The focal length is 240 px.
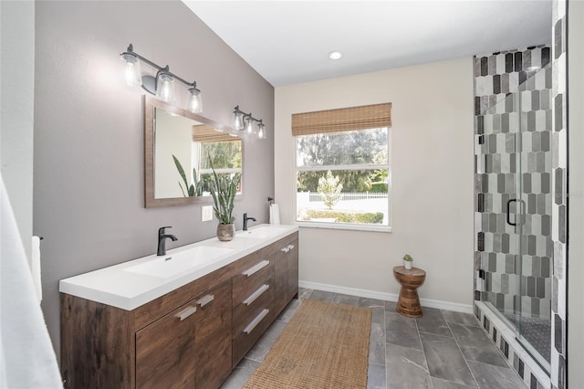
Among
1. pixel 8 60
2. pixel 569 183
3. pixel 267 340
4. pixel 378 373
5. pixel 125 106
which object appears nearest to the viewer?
pixel 8 60

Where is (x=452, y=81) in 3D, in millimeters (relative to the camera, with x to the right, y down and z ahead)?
(1633, -1149, 2484)

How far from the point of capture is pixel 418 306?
7.85 feet

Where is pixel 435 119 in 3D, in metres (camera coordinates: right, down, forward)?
(1.49, -0.78, 2.53)

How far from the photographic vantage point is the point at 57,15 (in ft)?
3.64

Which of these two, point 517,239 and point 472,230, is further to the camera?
point 472,230

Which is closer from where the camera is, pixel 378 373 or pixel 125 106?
pixel 125 106

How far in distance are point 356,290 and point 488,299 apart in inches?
49.1

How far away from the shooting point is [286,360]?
175 cm

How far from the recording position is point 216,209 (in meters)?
1.95

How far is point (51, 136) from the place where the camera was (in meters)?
1.09

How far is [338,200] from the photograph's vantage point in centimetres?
299

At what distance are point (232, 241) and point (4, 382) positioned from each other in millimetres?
1474

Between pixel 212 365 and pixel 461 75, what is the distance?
10.6 ft

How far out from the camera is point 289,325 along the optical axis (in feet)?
7.17

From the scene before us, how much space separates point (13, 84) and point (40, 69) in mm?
704

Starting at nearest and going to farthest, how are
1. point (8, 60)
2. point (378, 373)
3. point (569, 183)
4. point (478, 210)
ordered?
point (8, 60), point (569, 183), point (378, 373), point (478, 210)

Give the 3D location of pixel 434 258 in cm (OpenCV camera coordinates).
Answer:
(150, 68, 256)

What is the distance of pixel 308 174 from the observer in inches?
122

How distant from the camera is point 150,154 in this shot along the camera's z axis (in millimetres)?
1539

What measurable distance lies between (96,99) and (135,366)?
4.14 ft

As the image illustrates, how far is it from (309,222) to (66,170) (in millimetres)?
2381

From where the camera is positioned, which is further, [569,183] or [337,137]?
[337,137]
